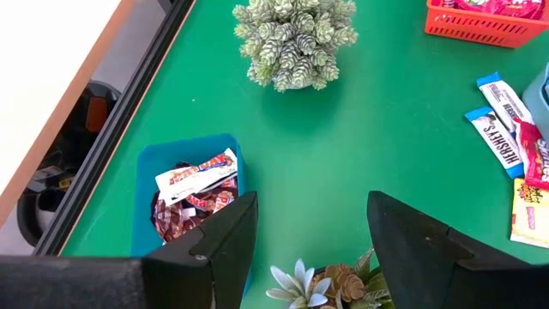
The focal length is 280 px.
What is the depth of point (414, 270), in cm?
7.2
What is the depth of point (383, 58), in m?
0.415
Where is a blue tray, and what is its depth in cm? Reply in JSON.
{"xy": [195, 150], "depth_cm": 35.2}
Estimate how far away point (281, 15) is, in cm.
30.2
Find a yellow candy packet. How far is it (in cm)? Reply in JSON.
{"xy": [530, 201], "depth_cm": 31.6}
